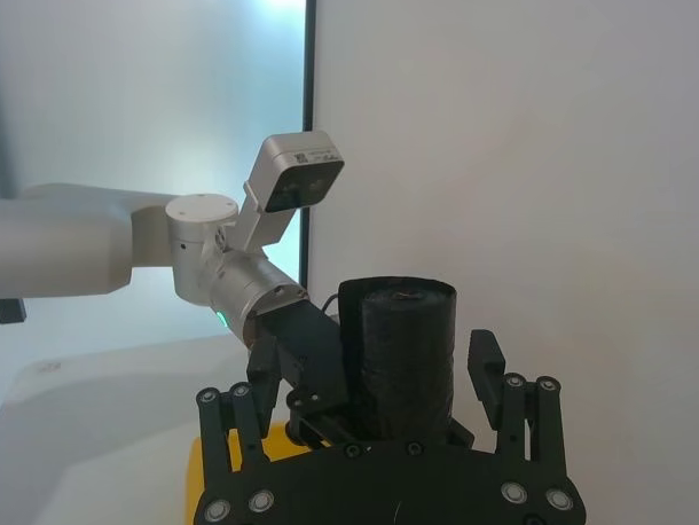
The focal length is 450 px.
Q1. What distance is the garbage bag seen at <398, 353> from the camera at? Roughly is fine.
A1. 20 centimetres

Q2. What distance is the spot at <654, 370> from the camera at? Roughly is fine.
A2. 27 centimetres

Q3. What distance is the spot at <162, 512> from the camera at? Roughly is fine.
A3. 47 centimetres

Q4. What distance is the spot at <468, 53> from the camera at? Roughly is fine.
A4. 42 centimetres

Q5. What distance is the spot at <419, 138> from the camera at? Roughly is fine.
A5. 51 centimetres

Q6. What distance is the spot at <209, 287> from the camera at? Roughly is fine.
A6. 34 centimetres

